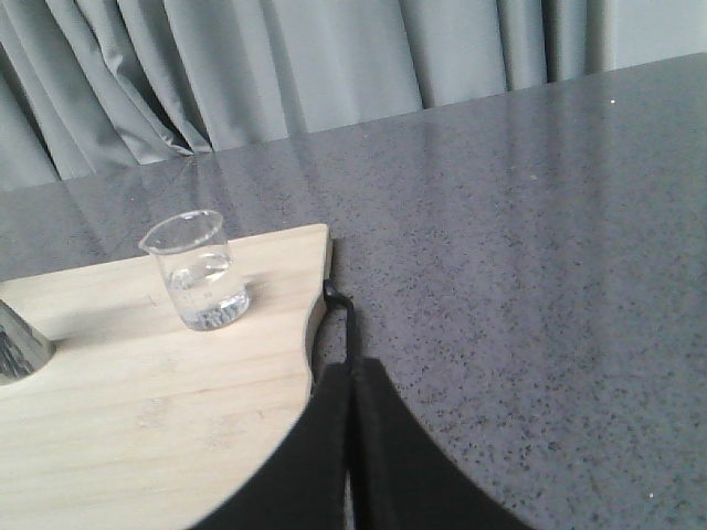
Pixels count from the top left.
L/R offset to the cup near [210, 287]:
3 in to the left
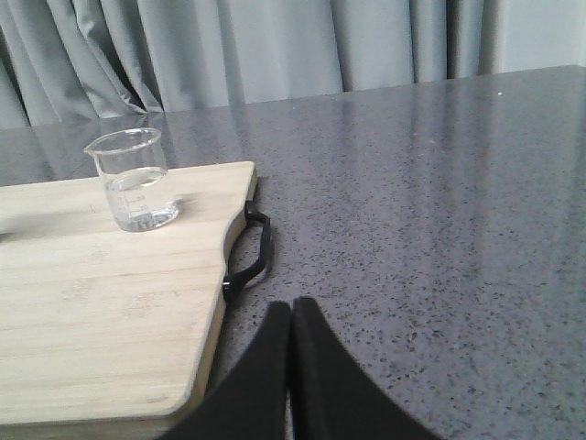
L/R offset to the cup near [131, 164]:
4 in to the left
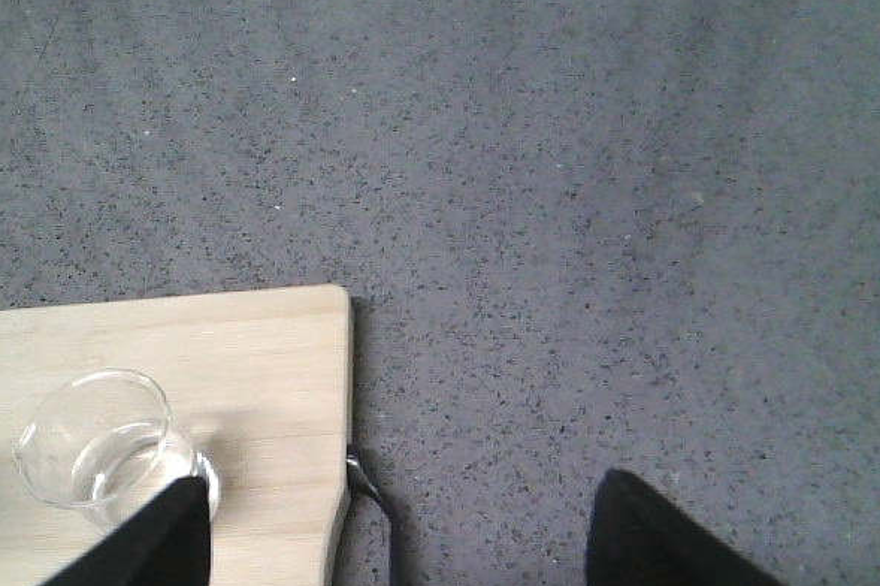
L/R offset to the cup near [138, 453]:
4 in to the left
